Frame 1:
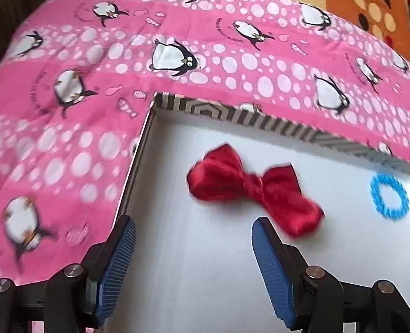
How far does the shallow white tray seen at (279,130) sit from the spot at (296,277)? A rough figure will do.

roughly 16 cm

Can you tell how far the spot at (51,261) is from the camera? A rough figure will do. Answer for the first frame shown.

roughly 15 cm

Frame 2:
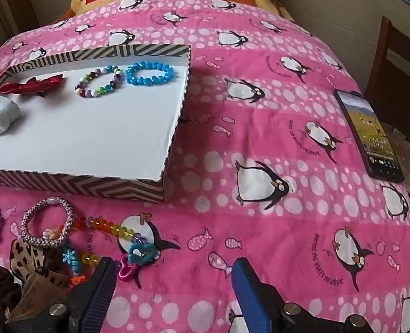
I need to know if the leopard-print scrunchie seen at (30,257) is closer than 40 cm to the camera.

yep

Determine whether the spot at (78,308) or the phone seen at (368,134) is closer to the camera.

the spot at (78,308)

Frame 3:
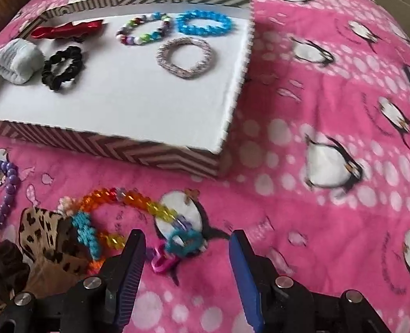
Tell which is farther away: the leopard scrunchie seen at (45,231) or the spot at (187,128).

the spot at (187,128)

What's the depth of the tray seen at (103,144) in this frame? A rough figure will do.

roughly 15 cm

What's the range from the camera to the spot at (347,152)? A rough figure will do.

roughly 17 cm

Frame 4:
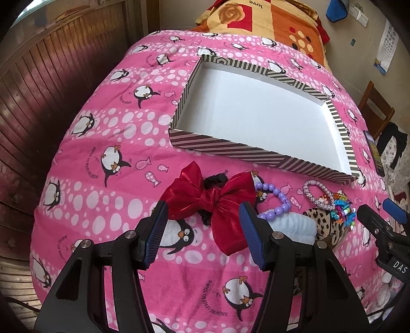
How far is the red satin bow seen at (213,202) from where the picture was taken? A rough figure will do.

roughly 15 cm

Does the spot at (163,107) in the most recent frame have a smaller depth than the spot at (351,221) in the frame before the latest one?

nope

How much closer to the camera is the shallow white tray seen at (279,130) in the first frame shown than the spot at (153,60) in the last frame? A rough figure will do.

8 cm

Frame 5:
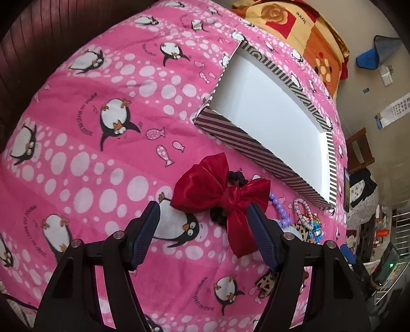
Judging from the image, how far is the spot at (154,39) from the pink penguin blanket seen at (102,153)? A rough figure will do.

roughly 19 cm

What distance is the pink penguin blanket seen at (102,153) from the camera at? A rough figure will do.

roughly 13 cm

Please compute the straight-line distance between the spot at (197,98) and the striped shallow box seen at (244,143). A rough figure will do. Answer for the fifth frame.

roughly 8 cm

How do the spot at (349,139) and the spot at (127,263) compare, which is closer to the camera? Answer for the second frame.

the spot at (127,263)

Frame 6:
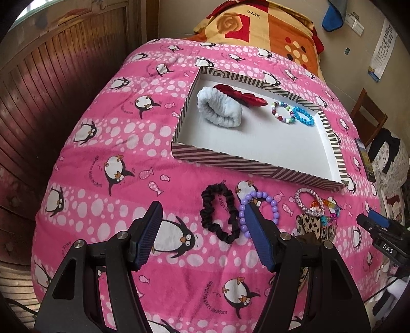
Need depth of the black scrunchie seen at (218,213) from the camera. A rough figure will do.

roughly 20 cm

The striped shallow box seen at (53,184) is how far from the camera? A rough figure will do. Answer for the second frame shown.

roughly 18 cm

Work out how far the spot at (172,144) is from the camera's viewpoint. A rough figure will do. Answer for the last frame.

roughly 20 cm

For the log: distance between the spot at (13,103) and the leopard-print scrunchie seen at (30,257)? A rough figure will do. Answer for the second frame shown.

roughly 23 cm

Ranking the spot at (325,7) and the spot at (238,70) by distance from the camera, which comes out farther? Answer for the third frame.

the spot at (325,7)

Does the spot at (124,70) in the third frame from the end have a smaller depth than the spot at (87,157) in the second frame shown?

nope

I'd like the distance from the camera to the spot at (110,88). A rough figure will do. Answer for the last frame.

roughly 27 cm

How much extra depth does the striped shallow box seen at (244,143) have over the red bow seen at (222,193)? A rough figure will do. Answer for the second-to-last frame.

roughly 3 cm

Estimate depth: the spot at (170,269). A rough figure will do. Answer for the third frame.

roughly 14 cm

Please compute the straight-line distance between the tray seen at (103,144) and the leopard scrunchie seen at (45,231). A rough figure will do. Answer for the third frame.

roughly 7 cm

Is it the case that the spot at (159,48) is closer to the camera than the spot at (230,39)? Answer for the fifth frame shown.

yep

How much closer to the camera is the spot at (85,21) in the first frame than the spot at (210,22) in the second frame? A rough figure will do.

14 cm

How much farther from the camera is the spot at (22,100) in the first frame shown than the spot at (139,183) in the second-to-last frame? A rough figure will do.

6 cm

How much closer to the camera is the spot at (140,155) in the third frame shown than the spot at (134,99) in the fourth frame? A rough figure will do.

9 cm

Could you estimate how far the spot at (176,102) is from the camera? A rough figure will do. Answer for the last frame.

roughly 28 cm

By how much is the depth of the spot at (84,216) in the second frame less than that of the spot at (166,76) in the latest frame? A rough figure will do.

13 cm

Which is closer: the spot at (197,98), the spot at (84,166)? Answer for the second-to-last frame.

the spot at (84,166)

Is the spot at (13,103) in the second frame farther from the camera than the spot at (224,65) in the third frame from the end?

nope

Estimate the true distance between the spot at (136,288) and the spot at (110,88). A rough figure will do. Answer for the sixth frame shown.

roughly 37 cm

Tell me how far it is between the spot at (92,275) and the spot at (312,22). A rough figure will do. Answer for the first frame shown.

roughly 39 cm

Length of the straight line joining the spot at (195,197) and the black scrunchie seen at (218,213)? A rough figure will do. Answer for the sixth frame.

roughly 4 cm

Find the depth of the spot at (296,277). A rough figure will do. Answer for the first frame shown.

roughly 8 cm

